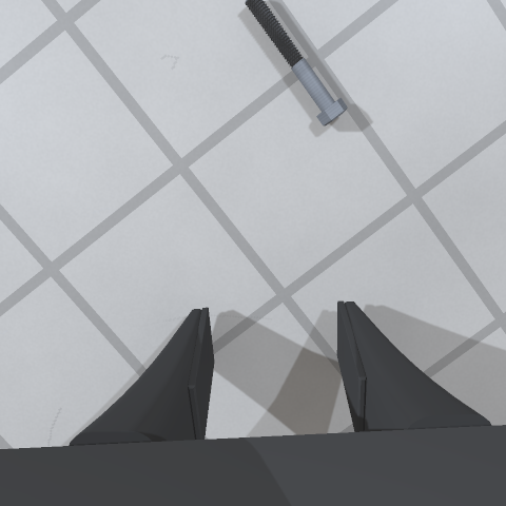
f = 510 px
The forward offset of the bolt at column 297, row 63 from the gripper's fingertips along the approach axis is 1.5 cm.
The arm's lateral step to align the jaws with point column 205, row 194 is 1.7 cm to the left.
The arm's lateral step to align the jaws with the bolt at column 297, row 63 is 0.5 cm to the right.
